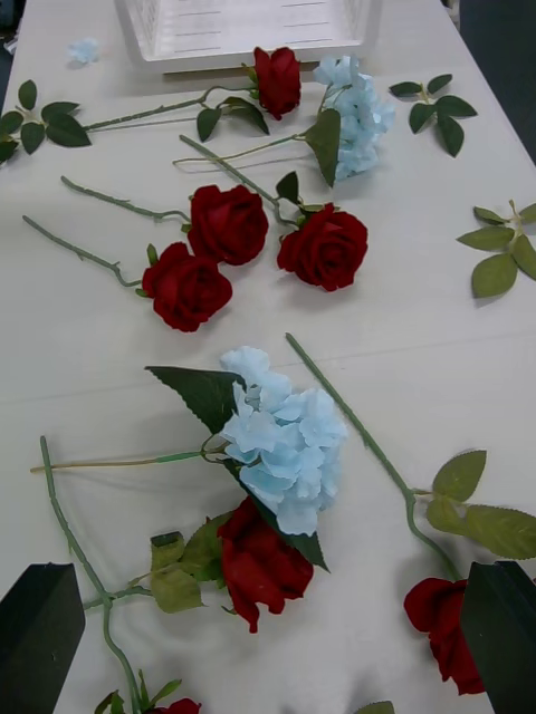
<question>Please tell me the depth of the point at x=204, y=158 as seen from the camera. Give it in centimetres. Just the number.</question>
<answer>59.5</answer>
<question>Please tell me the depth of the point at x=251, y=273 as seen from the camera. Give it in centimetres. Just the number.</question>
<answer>50.7</answer>
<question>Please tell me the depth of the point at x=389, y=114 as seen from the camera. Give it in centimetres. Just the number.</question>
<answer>55.2</answer>
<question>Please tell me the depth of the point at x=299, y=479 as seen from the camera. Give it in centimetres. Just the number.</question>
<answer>30.4</answer>
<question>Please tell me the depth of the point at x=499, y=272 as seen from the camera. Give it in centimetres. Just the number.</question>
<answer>48.5</answer>
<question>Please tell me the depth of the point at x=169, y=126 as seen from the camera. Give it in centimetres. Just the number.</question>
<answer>63.0</answer>
